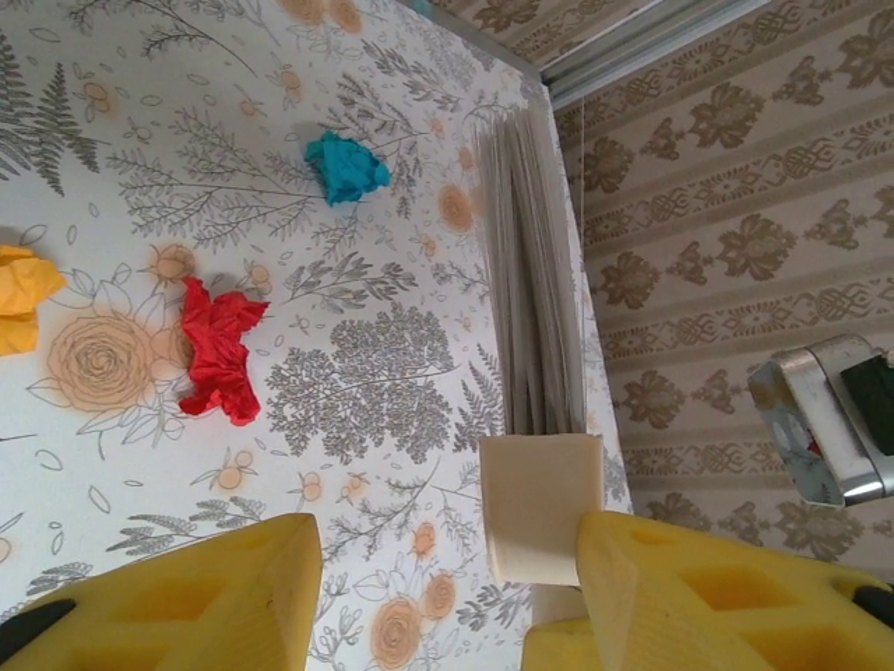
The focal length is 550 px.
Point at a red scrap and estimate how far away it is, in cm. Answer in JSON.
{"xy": [221, 350], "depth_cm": 25.0}
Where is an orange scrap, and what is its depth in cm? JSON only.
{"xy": [21, 301], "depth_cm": 20.2}
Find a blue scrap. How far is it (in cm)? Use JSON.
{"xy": [347, 168], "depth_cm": 33.5}
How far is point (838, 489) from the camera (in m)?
0.138
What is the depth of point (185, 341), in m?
0.258
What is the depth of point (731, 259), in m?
0.564
